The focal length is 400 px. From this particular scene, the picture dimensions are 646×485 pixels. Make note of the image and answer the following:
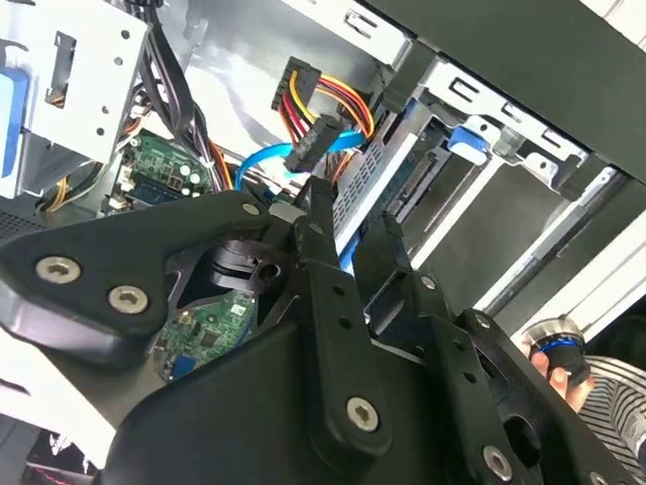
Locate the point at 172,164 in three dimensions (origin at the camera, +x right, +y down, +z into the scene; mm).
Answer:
(-120, -61, 321)

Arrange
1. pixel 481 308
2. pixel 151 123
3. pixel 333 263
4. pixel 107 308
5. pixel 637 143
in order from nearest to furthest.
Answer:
1. pixel 107 308
2. pixel 333 263
3. pixel 637 143
4. pixel 481 308
5. pixel 151 123

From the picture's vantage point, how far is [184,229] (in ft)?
0.29

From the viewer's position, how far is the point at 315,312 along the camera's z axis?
0.08 metres

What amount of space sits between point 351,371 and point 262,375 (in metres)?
0.02

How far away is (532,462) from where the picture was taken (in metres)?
0.09

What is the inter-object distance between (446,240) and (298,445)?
264 millimetres

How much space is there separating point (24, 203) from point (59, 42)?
0.23m

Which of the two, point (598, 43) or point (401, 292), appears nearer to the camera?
point (401, 292)

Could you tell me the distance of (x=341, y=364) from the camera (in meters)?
0.07

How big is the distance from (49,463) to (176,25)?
1.078 feet

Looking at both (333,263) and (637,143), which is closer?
(333,263)

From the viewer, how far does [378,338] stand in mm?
118

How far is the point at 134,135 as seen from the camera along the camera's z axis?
0.31 metres

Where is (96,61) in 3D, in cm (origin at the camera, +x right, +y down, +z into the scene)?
(-8.4, -6.7, 14.8)

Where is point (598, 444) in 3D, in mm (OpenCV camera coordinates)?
(60, 44, 86)

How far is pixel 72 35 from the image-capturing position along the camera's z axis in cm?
14.4

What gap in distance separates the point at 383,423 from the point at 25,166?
191 mm

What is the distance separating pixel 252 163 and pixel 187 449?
170 mm

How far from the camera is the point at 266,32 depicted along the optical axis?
0.950 ft

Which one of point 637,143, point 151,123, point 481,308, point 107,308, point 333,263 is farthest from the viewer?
point 151,123

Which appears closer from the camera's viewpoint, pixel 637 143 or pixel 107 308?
pixel 107 308

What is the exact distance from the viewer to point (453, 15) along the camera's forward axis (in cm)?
13.6
